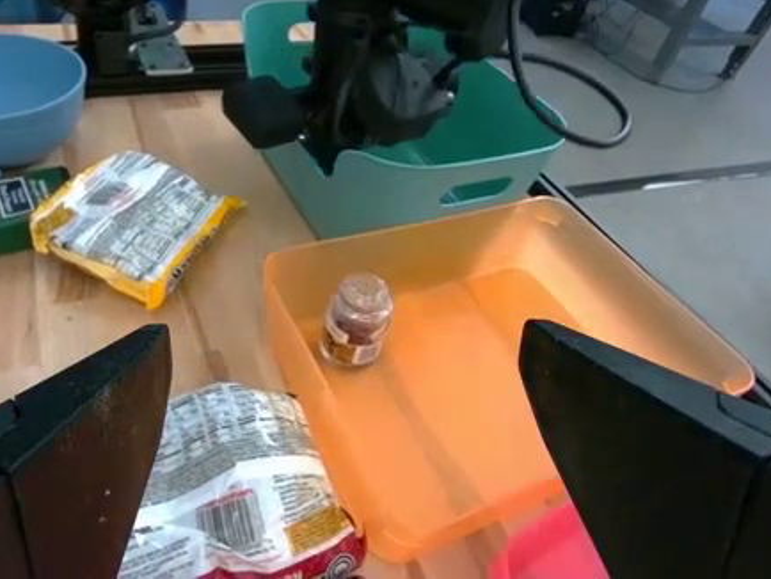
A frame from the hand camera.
Size comparison in the real world: which is bigger, the packet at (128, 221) or the small jar? Format: JSON
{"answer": "packet"}
Someone wants to drag the packet to the orange tray at (421, 420). Do they drag it right or left in the picture? Format: JSON
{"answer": "right"}
Relative to the packet, is the small jar on the left or the right in the image? Format: JSON
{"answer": "right"}
Determine whether the orange tray at (421, 420) is down or up from the packet in the image. Format: JSON
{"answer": "down"}
Looking from the small jar in the image, is the orange tray at (421, 420) up or down? Format: JSON
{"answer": "down"}
